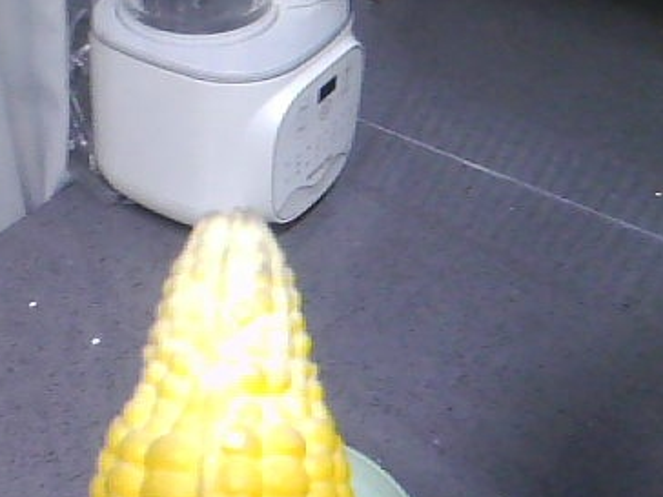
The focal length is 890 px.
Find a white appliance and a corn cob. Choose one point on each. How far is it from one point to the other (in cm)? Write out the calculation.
White appliance: at (226, 68), depth ≈ 68.4 cm
Corn cob: at (223, 472), depth ≈ 11.2 cm
Difference across the image ≈ 24.2 cm
Depth difference = 68.4 - 11.2 = 57.2 cm
Distance = sqrt(difference across the image^2 + depth difference^2) = sqrt(24.2^2 + 57.2^2) = 62.1 cm
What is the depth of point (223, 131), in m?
0.707
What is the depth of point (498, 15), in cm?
109.2
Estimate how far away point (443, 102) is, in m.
0.966
